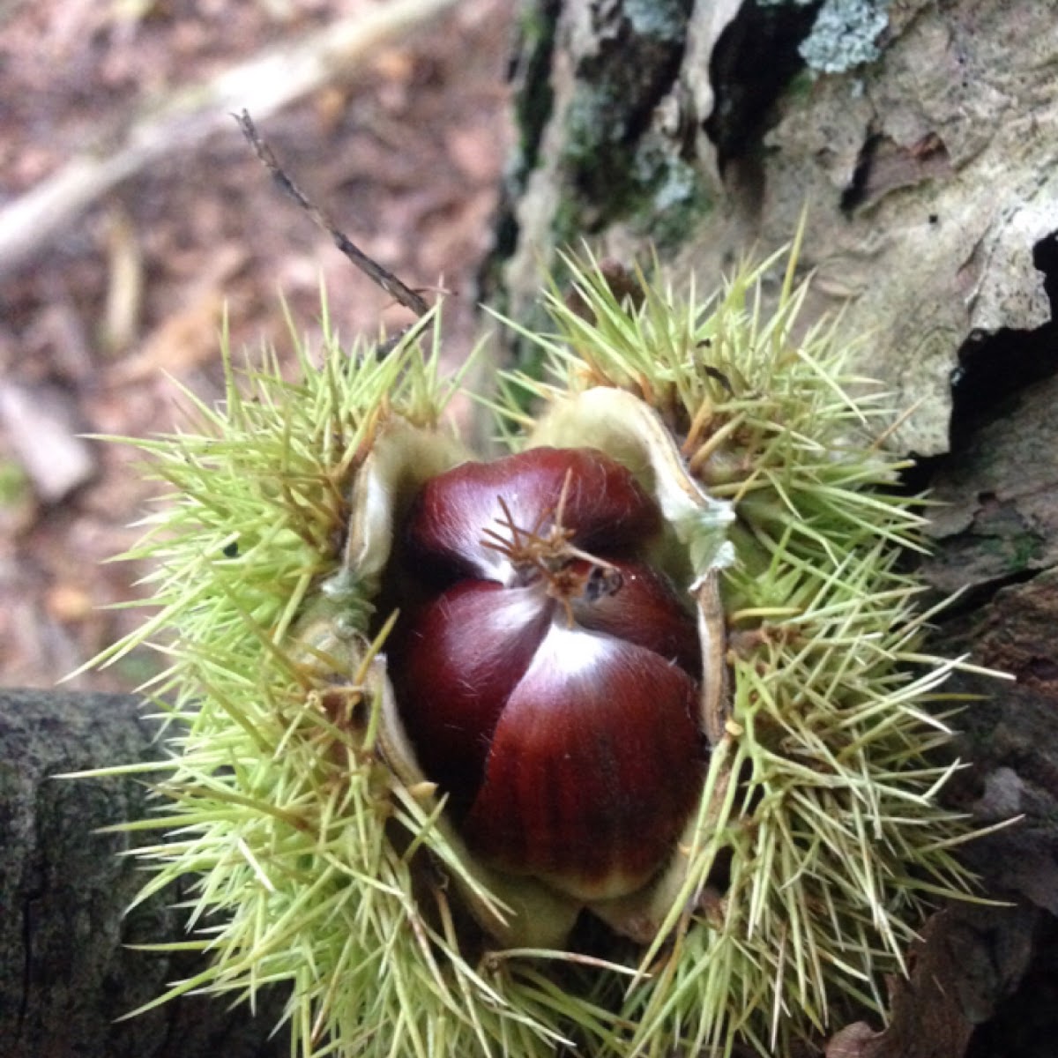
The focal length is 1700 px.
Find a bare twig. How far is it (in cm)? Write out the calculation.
Pixel: (328, 224)
Opposite edges: (234, 115), (419, 316)
Span in the image = sqrt((419 - 234)^2 + (316 - 115)^2) = 273 px
Actual span: about 2.8 cm
Distance from the camera = focal length * actual span / span in the image = 1700 * 2.8 / 273 = 17.4 cm
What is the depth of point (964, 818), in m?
0.170
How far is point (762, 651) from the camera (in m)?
0.158
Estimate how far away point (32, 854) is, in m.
0.157
